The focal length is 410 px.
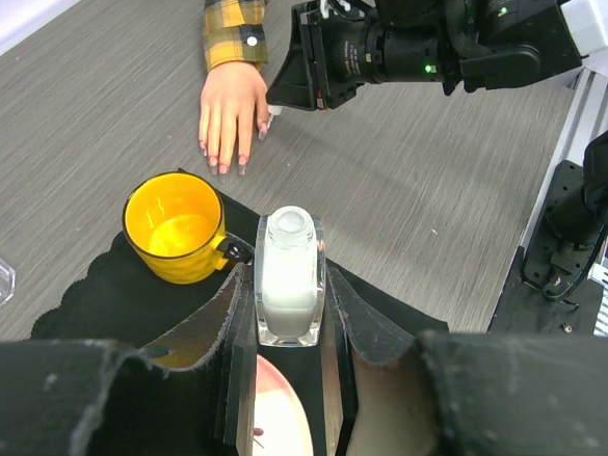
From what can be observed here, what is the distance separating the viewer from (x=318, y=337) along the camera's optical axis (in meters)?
0.131

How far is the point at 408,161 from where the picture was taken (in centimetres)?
52.7

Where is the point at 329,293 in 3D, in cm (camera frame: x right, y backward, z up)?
(0.7, -11.5, -1.8)

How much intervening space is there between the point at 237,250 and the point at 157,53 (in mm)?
358

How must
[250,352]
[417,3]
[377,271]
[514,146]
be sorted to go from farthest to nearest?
1. [514,146]
2. [377,271]
3. [417,3]
4. [250,352]

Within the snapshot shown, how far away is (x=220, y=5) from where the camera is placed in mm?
538

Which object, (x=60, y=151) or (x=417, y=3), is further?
(x=60, y=151)

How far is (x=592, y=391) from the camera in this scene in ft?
0.103

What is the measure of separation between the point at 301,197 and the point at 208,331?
0.403m

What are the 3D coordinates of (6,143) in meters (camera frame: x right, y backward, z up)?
(-0.353, -0.473, 0.100)

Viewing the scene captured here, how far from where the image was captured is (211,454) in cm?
6.8

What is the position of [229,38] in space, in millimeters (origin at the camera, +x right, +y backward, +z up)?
(-98, -526, 246)

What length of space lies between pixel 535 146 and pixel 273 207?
377 millimetres

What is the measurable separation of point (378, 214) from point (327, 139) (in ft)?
0.396

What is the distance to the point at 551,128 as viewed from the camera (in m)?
0.582

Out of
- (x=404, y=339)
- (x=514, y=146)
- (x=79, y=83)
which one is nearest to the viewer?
(x=404, y=339)

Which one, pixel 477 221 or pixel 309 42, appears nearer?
pixel 309 42

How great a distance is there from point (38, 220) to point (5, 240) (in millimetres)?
37

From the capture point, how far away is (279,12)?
0.625m

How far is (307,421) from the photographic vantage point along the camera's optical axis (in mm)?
373

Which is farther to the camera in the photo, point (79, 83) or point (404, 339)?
point (79, 83)

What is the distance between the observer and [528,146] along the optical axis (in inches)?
22.09

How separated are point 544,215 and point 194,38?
1.727 feet
